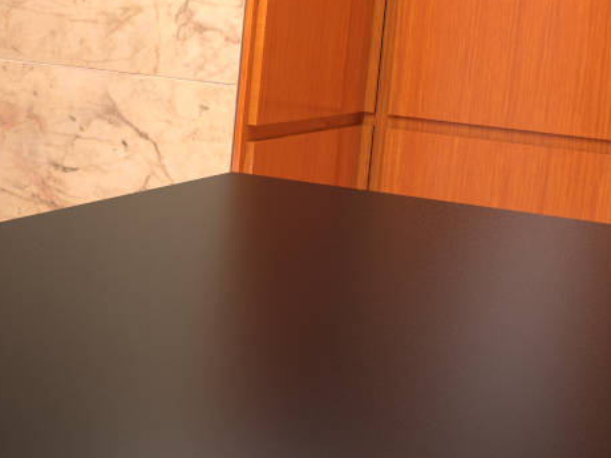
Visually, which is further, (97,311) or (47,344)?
(97,311)

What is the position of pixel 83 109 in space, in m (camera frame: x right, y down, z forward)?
(-0.66, -0.35, 3.45)

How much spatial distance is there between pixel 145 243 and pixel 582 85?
10.2 feet

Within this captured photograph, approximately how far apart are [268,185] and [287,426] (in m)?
1.03

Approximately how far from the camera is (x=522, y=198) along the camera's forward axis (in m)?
4.17

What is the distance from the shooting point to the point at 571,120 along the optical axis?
13.4ft

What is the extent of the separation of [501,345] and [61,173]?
8.95ft

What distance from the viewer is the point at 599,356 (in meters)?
0.93

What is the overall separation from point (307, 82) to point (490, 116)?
2.68 ft

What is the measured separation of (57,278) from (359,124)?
3.39 m

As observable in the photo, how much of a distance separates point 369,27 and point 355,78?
22 centimetres

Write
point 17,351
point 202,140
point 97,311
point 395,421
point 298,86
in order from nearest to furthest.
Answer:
point 395,421, point 17,351, point 97,311, point 202,140, point 298,86

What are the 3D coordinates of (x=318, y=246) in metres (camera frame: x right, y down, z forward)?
(0.01, 0.02, 1.27)

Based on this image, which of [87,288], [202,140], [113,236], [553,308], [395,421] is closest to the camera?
[395,421]

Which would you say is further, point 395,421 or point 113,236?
point 113,236

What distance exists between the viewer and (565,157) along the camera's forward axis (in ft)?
13.5

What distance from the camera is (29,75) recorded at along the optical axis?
3.50 meters

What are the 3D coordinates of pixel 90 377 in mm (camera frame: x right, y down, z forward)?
(-136, 93, 757)

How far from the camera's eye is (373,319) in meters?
0.98

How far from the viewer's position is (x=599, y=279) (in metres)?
1.24

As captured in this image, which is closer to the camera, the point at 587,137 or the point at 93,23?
the point at 93,23

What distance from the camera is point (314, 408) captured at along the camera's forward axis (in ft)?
2.43

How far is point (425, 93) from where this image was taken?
167 inches
